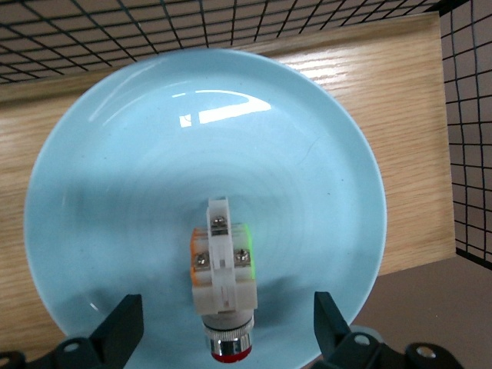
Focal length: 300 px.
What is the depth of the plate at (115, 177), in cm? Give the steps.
Physical size ≈ 18.5 cm
Edges: (24, 209), (386, 209)
Size in pixels = 386 − 24 = 362 px
Distance from the camera = focal length × physical size / size in pixels = 300 × 18.5 / 362 = 15.3 cm
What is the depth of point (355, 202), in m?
0.17
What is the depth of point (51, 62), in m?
0.15
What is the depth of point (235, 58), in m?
0.15
